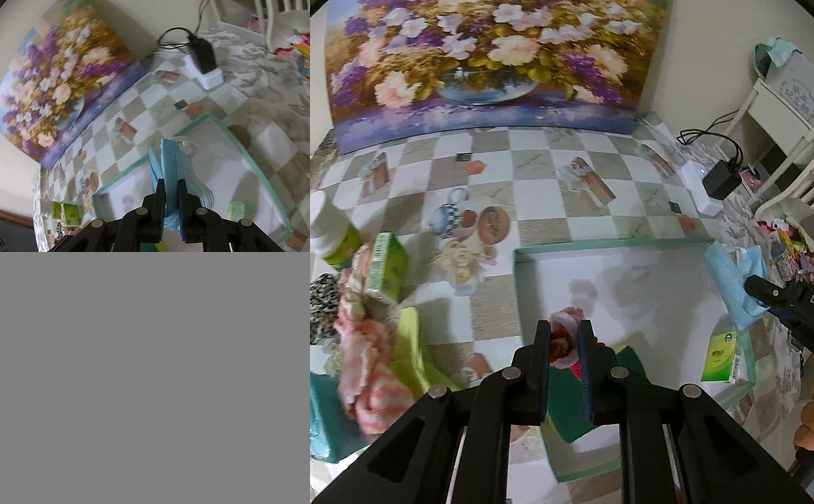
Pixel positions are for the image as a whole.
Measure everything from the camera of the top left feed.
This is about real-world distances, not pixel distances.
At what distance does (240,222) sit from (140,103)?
1.120 feet

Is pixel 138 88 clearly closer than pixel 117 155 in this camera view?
No

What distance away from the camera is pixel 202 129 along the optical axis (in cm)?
24.7

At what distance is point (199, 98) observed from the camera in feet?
0.956

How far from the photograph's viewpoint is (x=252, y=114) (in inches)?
8.52

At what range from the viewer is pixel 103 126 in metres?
0.409

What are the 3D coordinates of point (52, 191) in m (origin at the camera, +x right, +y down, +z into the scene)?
(-0.432, 0.247, 0.443)

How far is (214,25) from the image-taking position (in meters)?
0.425

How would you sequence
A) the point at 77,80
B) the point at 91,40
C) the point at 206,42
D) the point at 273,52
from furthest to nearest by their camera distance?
1. the point at 77,80
2. the point at 91,40
3. the point at 273,52
4. the point at 206,42

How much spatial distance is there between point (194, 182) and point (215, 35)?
473mm

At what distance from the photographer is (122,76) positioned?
0.420 metres

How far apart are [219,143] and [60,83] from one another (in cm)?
46.2

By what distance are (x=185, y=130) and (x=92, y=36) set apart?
36.3cm

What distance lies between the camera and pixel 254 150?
0.621 feet

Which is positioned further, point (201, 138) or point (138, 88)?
point (138, 88)

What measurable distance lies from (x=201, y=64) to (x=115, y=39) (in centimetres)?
25.9

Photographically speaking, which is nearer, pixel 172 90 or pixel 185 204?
pixel 185 204

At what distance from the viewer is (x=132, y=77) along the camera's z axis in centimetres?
42.9

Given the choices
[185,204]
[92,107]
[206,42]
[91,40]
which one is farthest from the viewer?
[92,107]

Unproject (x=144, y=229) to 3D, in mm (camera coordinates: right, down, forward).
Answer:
(-7, 54, 63)

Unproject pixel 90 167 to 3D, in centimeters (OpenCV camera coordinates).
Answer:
(-18.0, 10.7, 36.3)

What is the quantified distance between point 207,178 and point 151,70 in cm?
35.5

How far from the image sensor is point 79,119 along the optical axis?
0.454m
